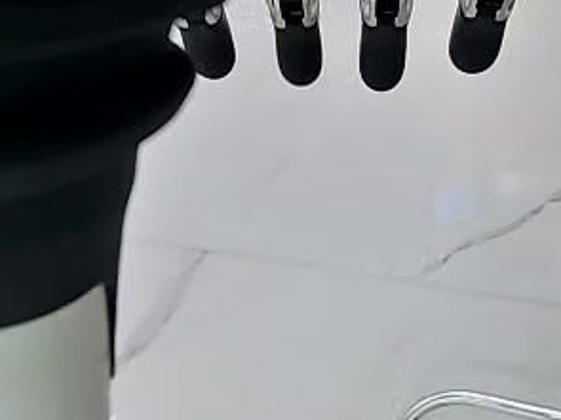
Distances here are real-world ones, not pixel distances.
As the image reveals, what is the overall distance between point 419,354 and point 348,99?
40.3cm

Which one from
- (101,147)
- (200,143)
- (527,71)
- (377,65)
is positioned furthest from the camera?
(200,143)

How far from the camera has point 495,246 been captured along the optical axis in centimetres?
84.8

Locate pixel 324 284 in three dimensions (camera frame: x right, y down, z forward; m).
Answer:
(0.070, 0.117, 0.955)

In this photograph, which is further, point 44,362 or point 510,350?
point 510,350

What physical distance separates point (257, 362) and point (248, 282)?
0.133m

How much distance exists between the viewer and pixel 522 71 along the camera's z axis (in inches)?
31.67

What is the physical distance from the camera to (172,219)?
103.8 cm

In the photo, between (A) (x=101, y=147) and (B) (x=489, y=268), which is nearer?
(A) (x=101, y=147)

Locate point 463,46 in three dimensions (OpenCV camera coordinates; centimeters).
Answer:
(5.7, -5.1, 17.7)

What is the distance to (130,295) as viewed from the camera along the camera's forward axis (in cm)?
108.8

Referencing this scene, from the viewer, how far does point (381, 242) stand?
911 mm

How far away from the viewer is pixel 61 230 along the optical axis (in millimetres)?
58

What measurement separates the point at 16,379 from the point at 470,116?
845 mm

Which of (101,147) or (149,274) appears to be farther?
(149,274)

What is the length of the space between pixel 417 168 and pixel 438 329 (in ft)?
0.802

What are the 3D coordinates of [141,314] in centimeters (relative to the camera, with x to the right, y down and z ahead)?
(-23.9, 18.0, 108.5)

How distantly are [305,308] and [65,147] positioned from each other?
3.070 feet

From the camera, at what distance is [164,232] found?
3.434 feet

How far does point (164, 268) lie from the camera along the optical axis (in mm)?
1056

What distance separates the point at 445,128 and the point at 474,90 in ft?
0.225

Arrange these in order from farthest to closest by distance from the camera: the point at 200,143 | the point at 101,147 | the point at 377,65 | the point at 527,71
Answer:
the point at 200,143 → the point at 527,71 → the point at 377,65 → the point at 101,147

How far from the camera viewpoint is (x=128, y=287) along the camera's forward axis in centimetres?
108.6
